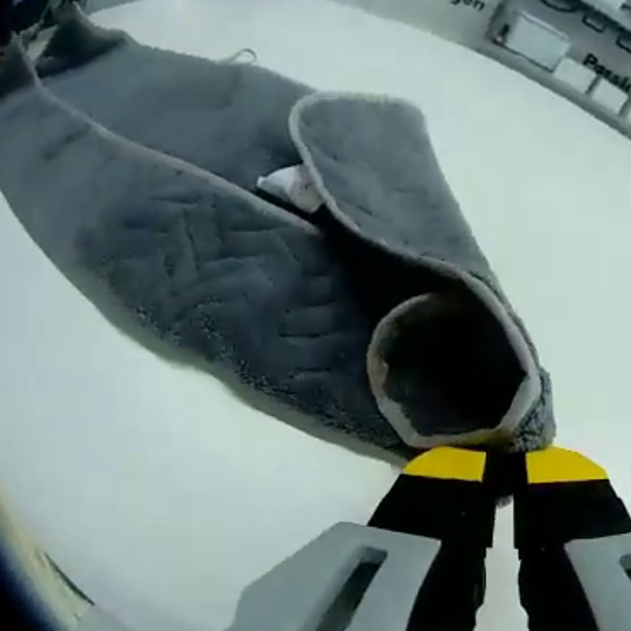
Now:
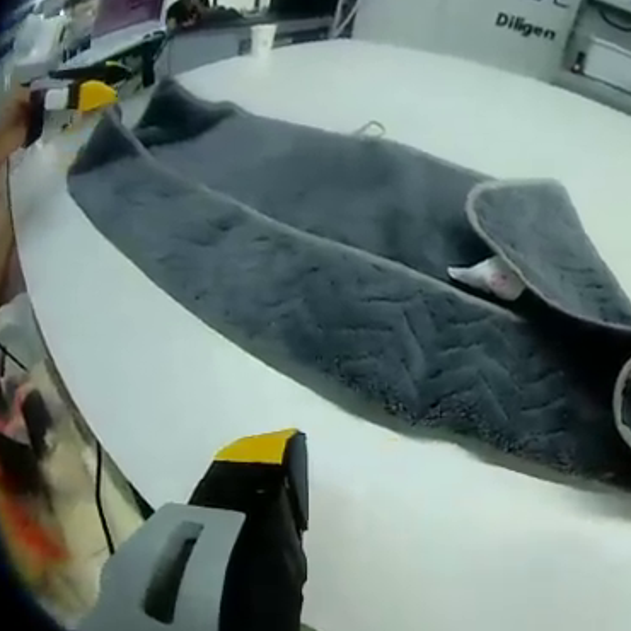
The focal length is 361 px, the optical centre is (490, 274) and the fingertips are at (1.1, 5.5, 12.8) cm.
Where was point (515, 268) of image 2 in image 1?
[317, 176]
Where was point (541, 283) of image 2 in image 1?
[350, 196]
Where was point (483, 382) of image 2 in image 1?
[241, 297]
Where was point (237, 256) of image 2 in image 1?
[69, 166]
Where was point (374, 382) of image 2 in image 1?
[131, 287]
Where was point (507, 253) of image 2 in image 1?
[318, 161]
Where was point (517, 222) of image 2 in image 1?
[349, 136]
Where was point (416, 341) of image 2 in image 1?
[191, 247]
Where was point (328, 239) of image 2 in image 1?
[148, 148]
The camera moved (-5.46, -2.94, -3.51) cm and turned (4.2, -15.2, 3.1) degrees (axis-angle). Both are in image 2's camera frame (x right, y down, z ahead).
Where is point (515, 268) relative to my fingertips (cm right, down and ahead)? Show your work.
Same point in image 1: (317, 176)
Lens distortion: too large to triangulate
Depth: about 21.0 cm
Right of the camera = (x - centre x) * depth / focal length = (515 - 490) * 21.0 / 361 = 1.5 cm
Down from the camera = (y - centre y) * depth / focal length = (268 - 274) * 21.0 / 361 = -0.3 cm
From the fingertips = (right, down, depth) - fingertips = (1.5, -0.3, 21.0) - (1.1, 5.5, 12.8) = (0.4, -5.8, 8.2) cm
Would closing now pinch that exact spot? no
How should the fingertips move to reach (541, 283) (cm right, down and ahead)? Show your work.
Same point in image 1: (350, 196)
Lens distortion: too large to triangulate
Depth: about 21.3 cm
Right of the camera = (x - centre x) * depth / focal length = (541 - 490) * 21.3 / 361 = 3.0 cm
Down from the camera = (y - centre y) * depth / focal length = (283 - 274) * 21.3 / 361 = 0.5 cm
From the fingertips = (right, down, depth) - fingertips = (3.0, 0.5, 21.3) - (1.1, 5.5, 12.8) = (1.9, -5.0, 8.5) cm
Would closing now pinch that exact spot? no
